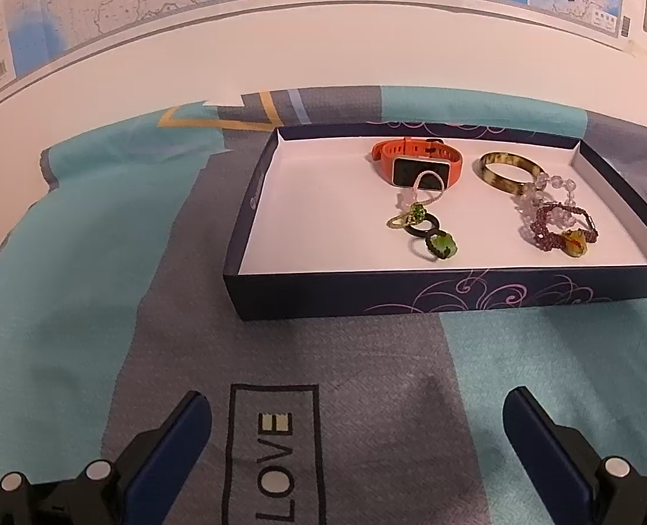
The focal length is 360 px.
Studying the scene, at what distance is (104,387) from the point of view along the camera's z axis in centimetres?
15.5

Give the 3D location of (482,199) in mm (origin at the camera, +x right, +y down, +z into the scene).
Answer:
(118, -49, 251)

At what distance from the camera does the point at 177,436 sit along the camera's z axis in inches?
3.27

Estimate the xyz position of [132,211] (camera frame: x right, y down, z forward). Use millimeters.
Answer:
(-164, -46, 279)

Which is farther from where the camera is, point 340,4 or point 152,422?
point 340,4

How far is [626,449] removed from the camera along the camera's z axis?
0.10m

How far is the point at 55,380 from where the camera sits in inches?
6.20

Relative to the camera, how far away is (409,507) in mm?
110

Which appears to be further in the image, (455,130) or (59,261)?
(455,130)

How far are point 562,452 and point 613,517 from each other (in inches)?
0.98

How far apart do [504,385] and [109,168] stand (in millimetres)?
444

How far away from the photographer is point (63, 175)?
1.231 feet

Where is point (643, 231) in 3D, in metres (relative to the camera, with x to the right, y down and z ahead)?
(0.249, -0.031, 0.201)

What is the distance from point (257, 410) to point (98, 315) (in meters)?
0.12

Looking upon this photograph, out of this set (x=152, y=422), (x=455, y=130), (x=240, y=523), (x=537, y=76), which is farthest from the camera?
(x=537, y=76)

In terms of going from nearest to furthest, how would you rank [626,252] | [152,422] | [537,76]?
1. [152,422]
2. [626,252]
3. [537,76]

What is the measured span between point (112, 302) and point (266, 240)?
10.8 centimetres

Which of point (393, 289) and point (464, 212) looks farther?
point (464, 212)

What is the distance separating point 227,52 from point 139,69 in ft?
0.35

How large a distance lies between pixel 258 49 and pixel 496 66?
0.25 meters

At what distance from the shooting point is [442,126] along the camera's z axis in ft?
0.96

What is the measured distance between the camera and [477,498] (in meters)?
0.11

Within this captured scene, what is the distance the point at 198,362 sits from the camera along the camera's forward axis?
0.17 m
